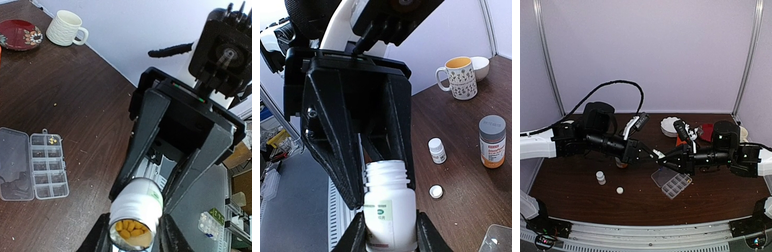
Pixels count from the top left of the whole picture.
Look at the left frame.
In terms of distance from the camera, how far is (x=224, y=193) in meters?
0.68

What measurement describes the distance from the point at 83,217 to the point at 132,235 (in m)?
0.29

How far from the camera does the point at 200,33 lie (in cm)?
49.6

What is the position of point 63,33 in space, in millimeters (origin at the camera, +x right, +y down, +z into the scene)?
(-192, -282, 471)

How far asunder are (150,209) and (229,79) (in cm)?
8.4

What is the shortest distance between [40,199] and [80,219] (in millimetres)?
86

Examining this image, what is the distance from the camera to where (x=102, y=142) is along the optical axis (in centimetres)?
43.2

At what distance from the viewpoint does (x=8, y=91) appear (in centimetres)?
33.6

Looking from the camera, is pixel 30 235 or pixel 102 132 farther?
pixel 102 132

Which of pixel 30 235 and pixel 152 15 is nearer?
pixel 30 235

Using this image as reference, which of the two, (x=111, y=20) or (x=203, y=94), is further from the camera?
(x=111, y=20)

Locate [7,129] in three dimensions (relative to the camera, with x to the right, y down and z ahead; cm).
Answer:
(-21.7, 0.5, 27.3)

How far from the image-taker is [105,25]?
0.59m

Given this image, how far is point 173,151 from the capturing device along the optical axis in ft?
0.52

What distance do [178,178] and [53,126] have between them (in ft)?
1.08

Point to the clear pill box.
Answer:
(49, 166)

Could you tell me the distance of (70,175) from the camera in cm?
34.1

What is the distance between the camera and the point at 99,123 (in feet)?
1.50
